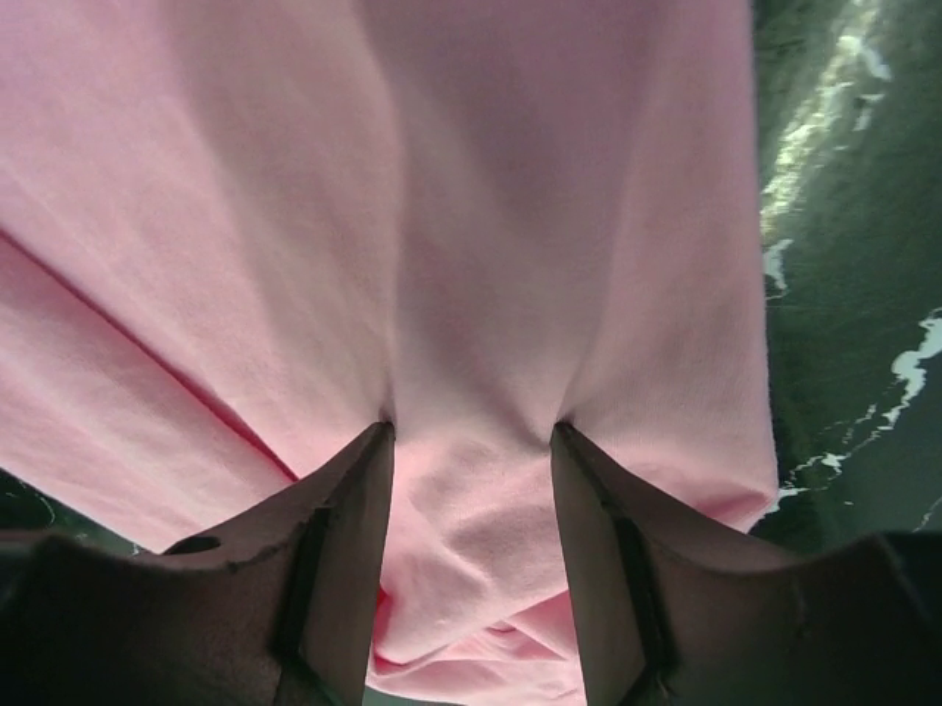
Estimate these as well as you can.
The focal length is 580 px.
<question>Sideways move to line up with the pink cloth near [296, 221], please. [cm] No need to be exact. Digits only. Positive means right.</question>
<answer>-3</answer>
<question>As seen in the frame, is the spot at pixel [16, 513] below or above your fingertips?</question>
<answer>Below.</answer>
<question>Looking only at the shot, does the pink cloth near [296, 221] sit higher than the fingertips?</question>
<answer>Yes.</answer>
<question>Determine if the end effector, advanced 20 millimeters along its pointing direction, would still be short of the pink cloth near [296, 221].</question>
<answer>No.</answer>
